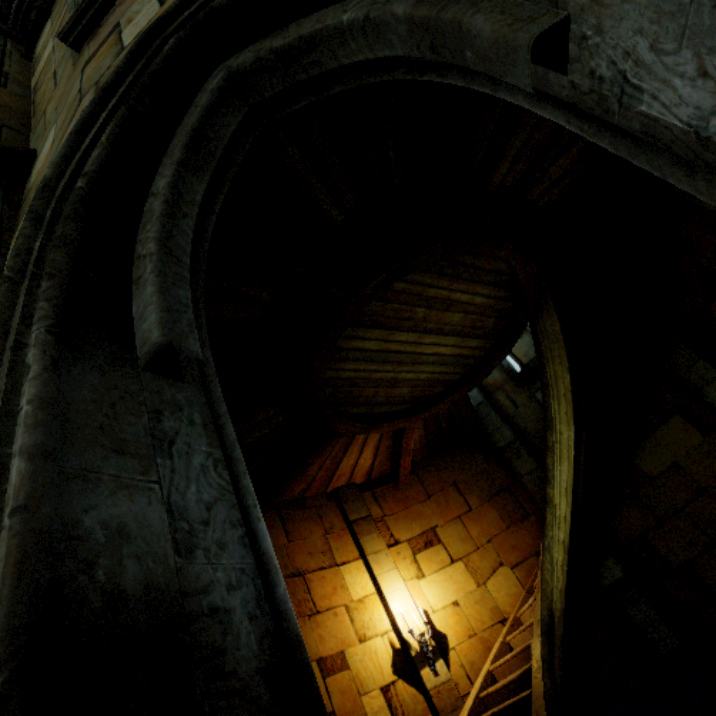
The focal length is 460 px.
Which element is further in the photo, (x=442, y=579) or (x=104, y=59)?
(x=442, y=579)

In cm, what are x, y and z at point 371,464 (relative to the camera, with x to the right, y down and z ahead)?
(28, 220, 935)

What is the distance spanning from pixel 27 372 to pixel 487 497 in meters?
9.50

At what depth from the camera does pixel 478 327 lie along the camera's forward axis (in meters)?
7.02

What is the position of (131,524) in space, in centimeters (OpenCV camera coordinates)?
(-49, 36, 97)

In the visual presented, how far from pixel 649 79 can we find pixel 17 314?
5.69 ft

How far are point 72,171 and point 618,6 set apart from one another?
172 cm

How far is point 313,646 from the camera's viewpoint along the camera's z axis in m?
6.93

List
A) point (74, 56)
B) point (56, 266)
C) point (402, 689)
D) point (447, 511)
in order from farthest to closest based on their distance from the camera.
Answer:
point (447, 511) > point (402, 689) > point (74, 56) > point (56, 266)

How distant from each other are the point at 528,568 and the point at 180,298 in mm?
8967

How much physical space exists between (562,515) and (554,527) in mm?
264

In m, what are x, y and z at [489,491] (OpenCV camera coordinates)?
(2.72, 2.77, 9.48)

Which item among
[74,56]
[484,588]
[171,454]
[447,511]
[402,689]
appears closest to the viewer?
[171,454]

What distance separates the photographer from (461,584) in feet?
28.0

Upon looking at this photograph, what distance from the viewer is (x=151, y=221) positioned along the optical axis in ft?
5.48

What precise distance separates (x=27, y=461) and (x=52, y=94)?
422 cm

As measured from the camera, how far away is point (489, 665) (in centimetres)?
733

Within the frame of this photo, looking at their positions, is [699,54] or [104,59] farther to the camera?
[104,59]

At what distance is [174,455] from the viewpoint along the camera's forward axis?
1212 millimetres

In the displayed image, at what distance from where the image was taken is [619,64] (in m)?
1.12

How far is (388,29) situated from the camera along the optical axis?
1568 mm

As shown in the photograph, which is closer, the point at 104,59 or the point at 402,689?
the point at 104,59

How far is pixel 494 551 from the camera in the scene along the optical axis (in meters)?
8.85
